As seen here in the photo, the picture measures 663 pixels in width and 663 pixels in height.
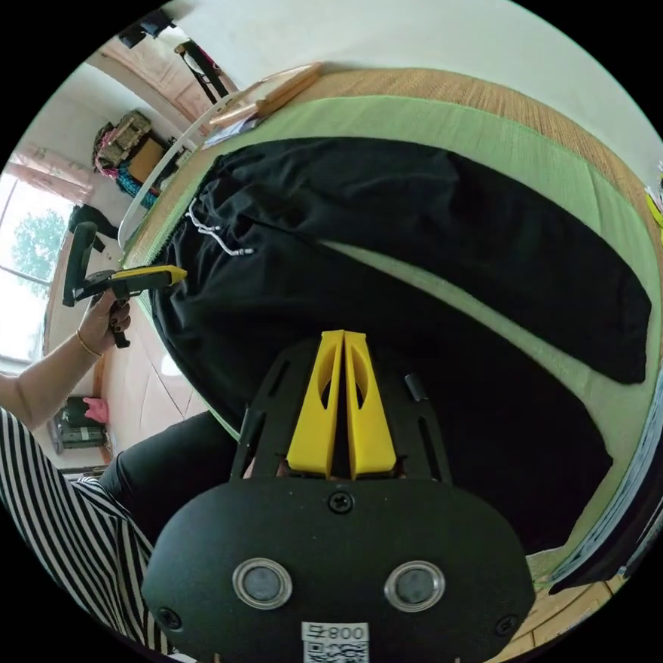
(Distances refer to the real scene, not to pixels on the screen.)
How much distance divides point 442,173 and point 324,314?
273 millimetres

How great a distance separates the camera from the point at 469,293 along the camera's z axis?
216 mm

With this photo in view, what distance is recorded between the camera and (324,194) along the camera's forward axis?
0.970 feet

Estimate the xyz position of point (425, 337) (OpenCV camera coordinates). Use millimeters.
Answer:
(103, 6, 220)

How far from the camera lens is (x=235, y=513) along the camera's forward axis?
3.9 centimetres

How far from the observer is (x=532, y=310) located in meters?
0.185

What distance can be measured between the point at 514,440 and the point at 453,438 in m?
0.079

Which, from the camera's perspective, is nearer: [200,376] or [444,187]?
[444,187]

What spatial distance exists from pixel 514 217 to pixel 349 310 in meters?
0.270

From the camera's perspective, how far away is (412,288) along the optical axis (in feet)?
0.779

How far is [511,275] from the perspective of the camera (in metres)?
0.197

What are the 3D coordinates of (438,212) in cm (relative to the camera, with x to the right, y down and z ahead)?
(13.8, -15.9, 23.4)

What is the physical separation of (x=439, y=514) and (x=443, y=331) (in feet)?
0.682

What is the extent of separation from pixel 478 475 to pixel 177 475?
1.311ft

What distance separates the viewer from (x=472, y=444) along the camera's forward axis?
18.2 cm

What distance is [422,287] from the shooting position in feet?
0.775

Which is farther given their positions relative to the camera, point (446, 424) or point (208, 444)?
point (208, 444)

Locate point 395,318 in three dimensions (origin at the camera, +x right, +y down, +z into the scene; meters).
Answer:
(0.072, -0.015, 0.234)

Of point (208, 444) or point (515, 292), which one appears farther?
point (208, 444)

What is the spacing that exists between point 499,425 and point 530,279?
0.180 meters

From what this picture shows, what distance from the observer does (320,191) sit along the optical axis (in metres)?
0.297
